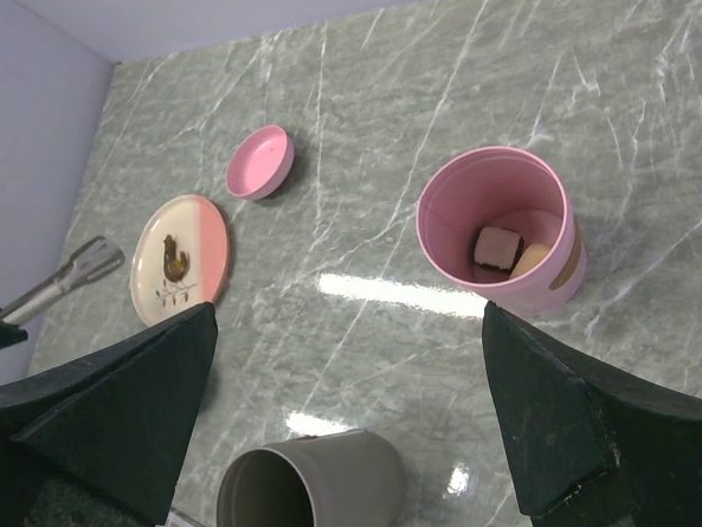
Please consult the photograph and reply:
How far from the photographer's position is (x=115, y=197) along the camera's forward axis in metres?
0.850

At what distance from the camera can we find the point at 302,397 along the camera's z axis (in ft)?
1.821

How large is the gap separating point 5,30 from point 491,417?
3.308ft

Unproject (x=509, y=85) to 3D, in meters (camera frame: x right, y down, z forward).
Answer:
(0.174, -0.195, 0.501)

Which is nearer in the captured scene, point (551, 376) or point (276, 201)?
point (551, 376)

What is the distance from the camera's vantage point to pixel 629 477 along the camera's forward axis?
0.214ft

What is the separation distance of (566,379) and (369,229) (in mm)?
473

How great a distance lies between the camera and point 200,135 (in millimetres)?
761

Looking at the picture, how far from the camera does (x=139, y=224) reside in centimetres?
79.6

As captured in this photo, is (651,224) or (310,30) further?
(310,30)

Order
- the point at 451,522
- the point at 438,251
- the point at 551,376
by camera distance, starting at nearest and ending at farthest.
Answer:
the point at 551,376, the point at 438,251, the point at 451,522

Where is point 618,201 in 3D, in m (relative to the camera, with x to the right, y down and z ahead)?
(0.248, -0.057, 0.422)

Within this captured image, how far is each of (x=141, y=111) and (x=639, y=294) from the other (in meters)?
0.853

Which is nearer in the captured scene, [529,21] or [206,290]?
[529,21]

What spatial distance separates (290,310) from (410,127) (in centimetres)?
27.0

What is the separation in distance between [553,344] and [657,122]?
1.375 ft

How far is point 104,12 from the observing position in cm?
79.8

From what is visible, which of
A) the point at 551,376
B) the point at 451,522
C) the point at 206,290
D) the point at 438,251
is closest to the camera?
the point at 551,376

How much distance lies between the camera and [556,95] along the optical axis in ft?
1.547

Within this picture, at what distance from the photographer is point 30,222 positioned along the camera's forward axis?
884 millimetres

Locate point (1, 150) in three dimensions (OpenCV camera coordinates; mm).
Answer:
(-625, -202, 838)

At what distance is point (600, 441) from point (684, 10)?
0.522 meters

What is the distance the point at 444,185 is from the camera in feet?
1.190
